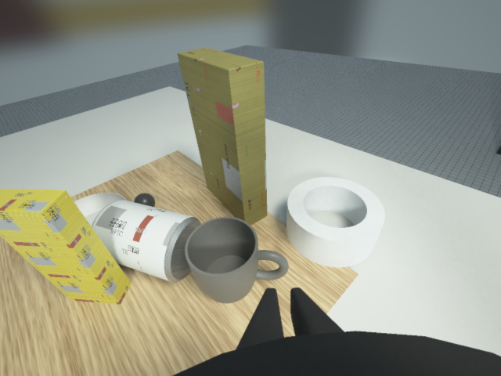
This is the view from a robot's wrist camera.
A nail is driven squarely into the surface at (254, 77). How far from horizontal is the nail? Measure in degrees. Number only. 0
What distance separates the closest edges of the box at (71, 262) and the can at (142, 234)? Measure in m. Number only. 0.005
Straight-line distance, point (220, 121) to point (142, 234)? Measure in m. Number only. 0.147
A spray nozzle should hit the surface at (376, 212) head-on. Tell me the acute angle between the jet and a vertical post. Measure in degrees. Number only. 0
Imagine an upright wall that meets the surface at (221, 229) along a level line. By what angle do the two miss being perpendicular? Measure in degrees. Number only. 88
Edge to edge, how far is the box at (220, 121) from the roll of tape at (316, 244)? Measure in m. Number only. 0.031
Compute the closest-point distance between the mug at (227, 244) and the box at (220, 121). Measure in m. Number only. 0.040
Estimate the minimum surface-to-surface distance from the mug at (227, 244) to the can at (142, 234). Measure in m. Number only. 0.008
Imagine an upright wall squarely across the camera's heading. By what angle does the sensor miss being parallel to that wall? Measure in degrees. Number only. 39
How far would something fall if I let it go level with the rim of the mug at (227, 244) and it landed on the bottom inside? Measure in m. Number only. 0.061
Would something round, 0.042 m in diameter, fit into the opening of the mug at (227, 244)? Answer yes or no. yes
